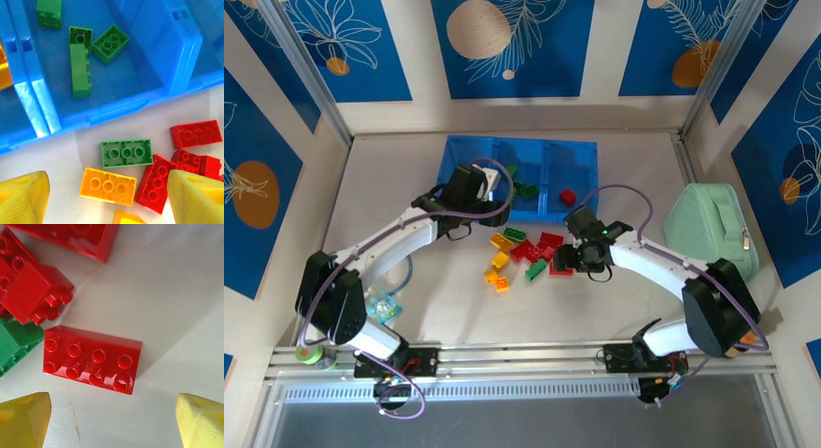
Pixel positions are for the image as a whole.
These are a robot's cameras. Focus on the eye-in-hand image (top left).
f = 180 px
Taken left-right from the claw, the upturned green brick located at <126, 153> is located 1.0 inches to the right.
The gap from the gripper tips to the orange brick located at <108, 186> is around 5.3 inches.
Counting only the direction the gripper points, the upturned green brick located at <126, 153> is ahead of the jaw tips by 4.7 inches.
